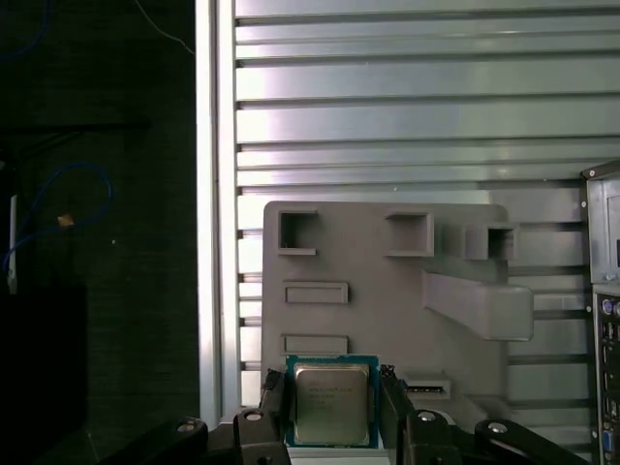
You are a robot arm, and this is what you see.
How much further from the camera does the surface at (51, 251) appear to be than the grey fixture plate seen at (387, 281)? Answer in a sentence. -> Along the viewing axis, the surface at (51, 251) lies beyond the grey fixture plate seen at (387, 281) by 87.8 centimetres.
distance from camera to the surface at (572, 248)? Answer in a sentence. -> The distance from the camera to the surface at (572, 248) is 34.5 centimetres.
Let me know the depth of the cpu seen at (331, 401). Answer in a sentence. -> The camera sees the cpu seen at (331, 401) at a depth of 14.9 centimetres.
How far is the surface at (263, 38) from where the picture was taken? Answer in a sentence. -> From the lens, the surface at (263, 38) is about 35.7 centimetres away.
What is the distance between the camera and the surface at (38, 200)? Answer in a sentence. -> Relative to the camera, the surface at (38, 200) sits at a depth of 122.7 centimetres.
